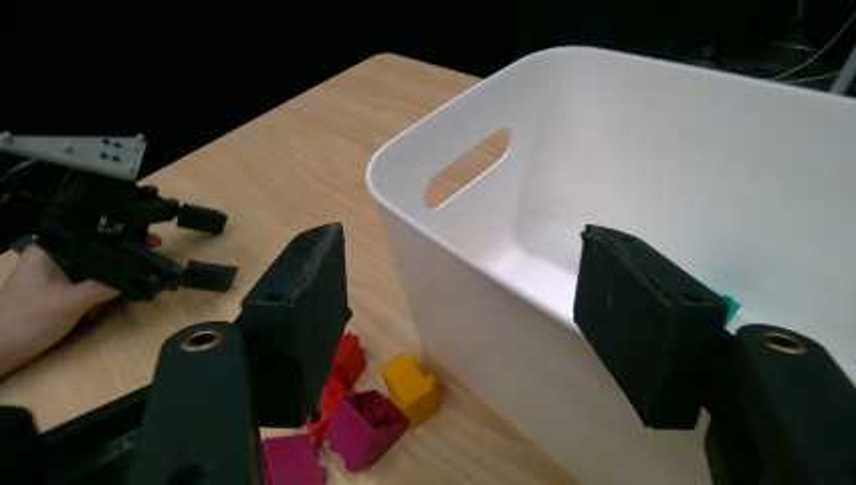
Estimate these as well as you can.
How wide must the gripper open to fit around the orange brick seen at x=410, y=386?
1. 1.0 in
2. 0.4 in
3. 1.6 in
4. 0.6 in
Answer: 1
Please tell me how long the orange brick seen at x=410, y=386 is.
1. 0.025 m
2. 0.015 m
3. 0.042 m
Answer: 3
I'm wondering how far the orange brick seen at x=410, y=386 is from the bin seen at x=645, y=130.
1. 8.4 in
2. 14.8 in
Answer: 1
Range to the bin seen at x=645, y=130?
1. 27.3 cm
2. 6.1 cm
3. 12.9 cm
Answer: 1
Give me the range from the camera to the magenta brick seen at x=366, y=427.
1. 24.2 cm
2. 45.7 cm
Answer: 1
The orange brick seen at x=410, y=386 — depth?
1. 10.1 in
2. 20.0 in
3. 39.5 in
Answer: 1
